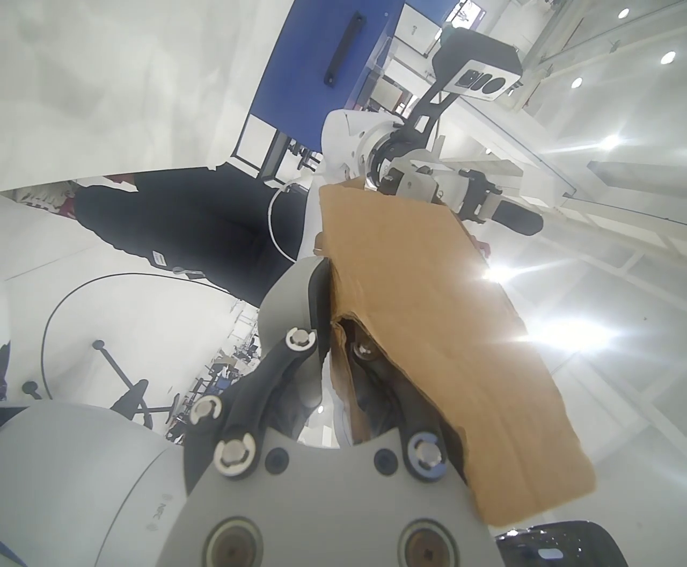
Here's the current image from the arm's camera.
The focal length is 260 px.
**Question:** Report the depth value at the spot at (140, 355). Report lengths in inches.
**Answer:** about 86.5 inches

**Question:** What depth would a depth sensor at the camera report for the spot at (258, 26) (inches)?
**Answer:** about 14.4 inches

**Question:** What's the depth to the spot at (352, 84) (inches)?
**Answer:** about 21.3 inches

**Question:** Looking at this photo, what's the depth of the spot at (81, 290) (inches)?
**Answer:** about 49.6 inches

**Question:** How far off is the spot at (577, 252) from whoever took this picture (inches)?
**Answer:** about 187.7 inches

